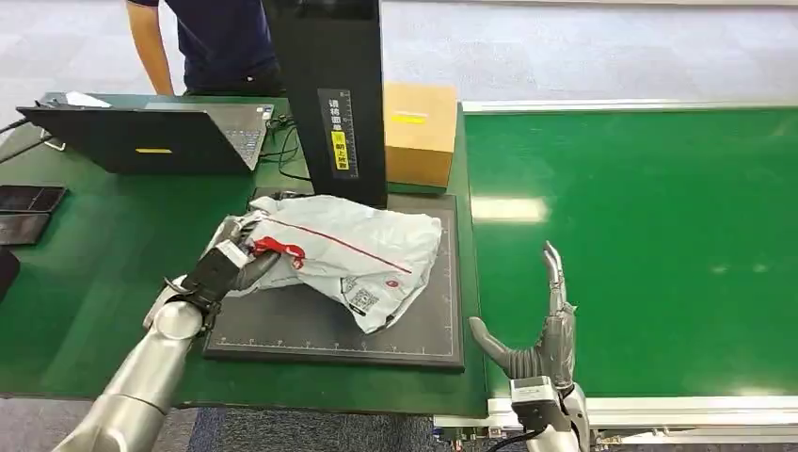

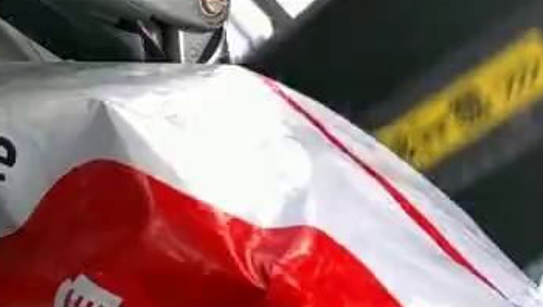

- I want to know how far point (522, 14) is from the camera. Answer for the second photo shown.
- 248 millimetres.
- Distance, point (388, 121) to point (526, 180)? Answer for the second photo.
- 58 millimetres.
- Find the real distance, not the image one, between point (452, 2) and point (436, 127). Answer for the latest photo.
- 50 millimetres.
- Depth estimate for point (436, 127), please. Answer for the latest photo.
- 273 millimetres.
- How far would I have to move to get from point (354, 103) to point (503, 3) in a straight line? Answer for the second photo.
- 64 millimetres.
